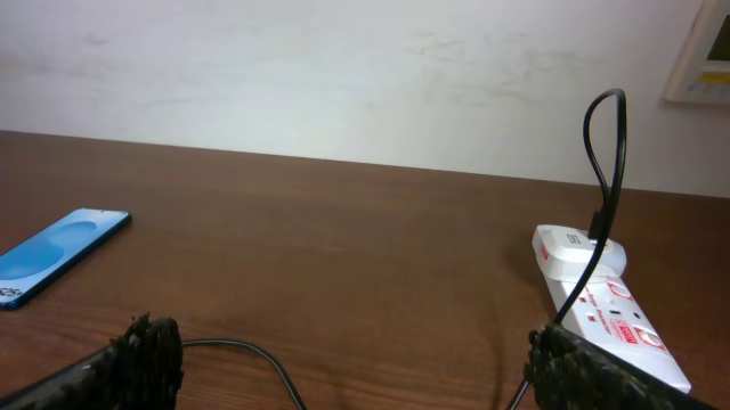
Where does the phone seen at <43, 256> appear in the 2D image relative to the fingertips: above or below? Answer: In the 2D image, the phone seen at <43, 256> is above the fingertips.
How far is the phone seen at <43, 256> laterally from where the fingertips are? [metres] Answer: My estimate is 0.326 metres to the left.
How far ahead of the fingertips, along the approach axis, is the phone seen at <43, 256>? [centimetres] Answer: Looks like 24.3 centimetres.
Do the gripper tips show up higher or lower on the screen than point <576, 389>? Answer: The gripper tips are higher in the image.
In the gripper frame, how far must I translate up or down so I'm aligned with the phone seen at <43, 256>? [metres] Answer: Move the gripper 0.133 metres down.
